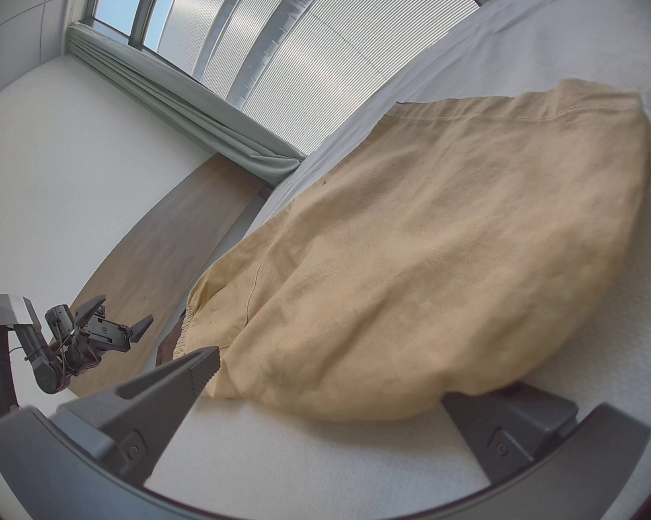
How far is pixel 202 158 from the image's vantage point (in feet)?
3.75

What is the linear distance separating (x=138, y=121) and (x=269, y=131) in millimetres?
955

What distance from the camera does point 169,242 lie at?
2.750 feet

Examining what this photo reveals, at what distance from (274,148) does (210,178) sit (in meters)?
0.43

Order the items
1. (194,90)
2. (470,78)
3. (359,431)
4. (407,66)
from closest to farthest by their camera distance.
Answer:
1. (359,431)
2. (470,78)
3. (407,66)
4. (194,90)

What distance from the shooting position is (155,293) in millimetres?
732

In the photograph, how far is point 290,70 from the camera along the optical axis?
815 mm

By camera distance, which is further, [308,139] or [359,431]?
[308,139]

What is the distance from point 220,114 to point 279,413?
1372 mm

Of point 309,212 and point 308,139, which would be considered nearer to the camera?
point 309,212

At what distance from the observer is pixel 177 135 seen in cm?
106.5

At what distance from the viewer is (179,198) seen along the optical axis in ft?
3.07

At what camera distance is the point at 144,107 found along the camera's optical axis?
3.030 feet

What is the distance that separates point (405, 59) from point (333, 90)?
1.287ft

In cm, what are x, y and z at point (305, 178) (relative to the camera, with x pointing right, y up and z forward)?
(-5.5, 22.8, 55.2)

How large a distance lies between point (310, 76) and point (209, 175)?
807 mm

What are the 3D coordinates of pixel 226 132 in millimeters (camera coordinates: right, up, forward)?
(-582, 746, 1014)

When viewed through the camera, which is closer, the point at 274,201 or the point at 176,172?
the point at 274,201

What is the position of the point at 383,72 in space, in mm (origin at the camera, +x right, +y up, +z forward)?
(295, 893, 758)

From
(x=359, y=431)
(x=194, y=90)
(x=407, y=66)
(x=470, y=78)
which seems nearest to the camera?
(x=359, y=431)

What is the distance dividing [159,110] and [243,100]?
594mm

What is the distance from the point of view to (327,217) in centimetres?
16.7

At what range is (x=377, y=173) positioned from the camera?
0.15m
